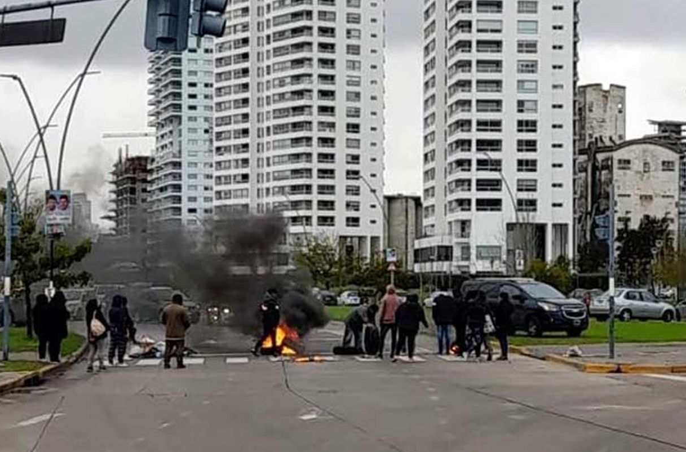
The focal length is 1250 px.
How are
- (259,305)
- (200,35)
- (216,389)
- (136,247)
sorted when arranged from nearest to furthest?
1. (200,35)
2. (216,389)
3. (259,305)
4. (136,247)

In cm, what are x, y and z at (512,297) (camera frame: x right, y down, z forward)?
(536, 226, 3950)

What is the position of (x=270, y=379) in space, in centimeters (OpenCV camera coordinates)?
(-140, 298, 2428)

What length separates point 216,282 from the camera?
115 ft

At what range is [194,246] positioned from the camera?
3634 cm

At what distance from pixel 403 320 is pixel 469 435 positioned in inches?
594

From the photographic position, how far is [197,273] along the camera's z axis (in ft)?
117

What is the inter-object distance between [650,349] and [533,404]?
14.6m

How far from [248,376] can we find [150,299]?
53.3ft

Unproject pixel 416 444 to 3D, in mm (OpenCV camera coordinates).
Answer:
(818, 2426, 13842)

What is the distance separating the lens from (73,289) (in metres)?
52.9

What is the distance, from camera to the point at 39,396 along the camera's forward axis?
21.1m

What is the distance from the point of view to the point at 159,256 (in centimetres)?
3862

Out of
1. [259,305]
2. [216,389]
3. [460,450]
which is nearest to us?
[460,450]

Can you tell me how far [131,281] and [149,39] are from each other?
2591 centimetres

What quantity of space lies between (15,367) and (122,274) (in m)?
17.1

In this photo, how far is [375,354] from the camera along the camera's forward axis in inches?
1243

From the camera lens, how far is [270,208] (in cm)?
3905

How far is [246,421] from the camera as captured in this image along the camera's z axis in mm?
16461

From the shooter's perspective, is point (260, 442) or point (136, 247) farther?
point (136, 247)

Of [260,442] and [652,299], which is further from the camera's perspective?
[652,299]

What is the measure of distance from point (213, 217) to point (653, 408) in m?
20.2

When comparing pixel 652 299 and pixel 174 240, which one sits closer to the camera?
pixel 174 240
